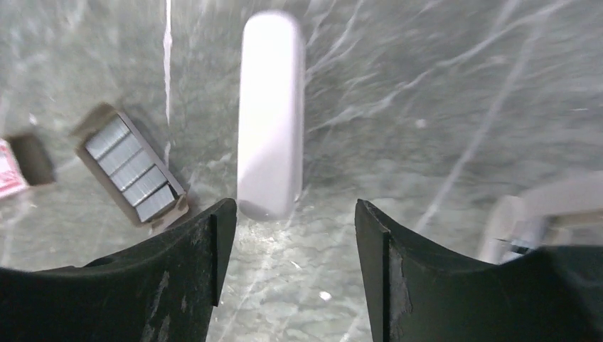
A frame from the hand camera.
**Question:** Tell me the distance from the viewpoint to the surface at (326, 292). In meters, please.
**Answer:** 0.213

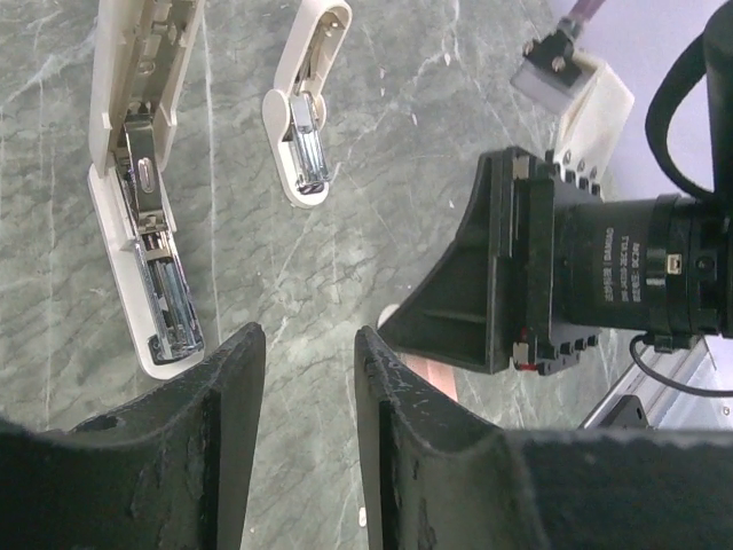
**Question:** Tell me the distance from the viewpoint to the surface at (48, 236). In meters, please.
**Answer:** 0.204

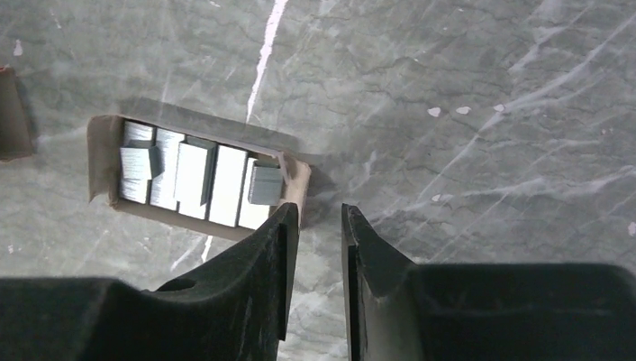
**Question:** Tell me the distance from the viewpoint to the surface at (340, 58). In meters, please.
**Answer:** 0.148

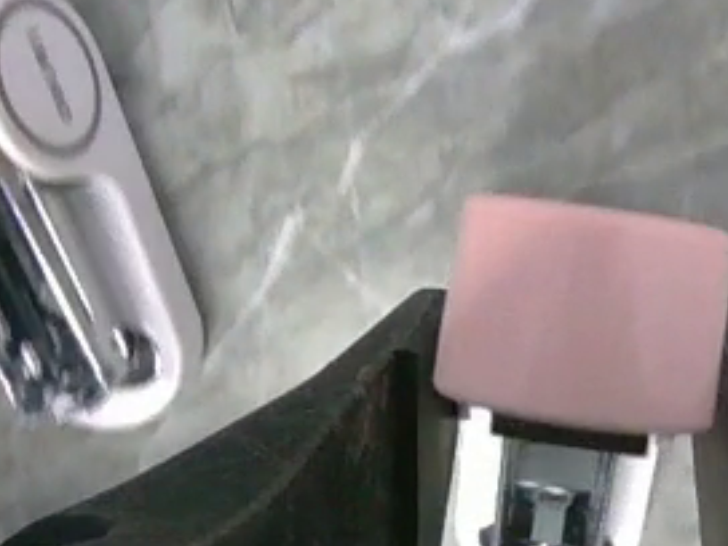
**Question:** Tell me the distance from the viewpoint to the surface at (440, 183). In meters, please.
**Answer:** 0.165

